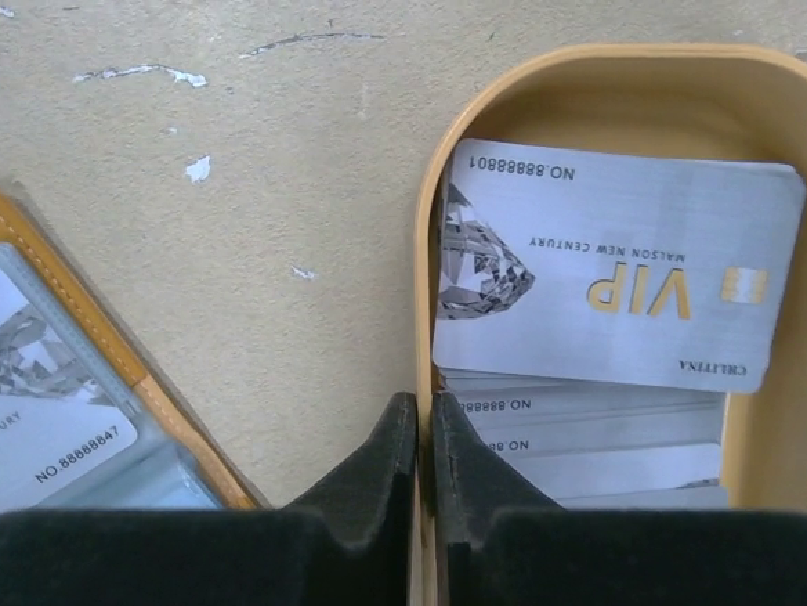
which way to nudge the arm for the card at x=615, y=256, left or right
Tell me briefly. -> Right for the card at x=615, y=256.
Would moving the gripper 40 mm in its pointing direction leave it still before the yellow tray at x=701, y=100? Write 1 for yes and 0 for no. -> 1
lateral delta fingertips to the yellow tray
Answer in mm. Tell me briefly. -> Estimate: 68 mm right.
